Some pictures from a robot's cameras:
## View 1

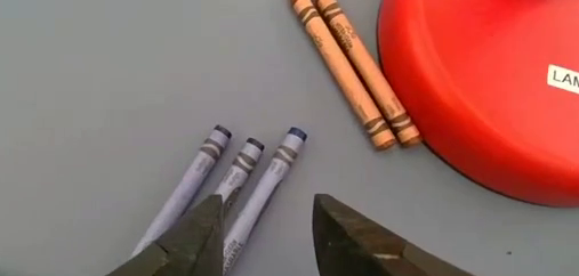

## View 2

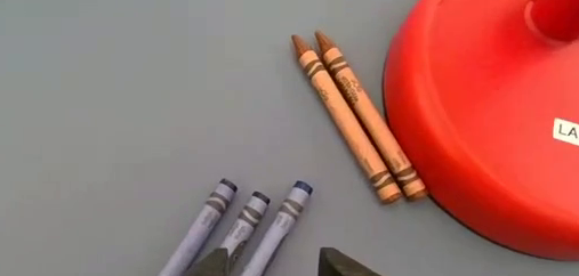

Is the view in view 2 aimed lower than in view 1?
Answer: No.
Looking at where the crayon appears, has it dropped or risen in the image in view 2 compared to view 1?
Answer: Dropped.
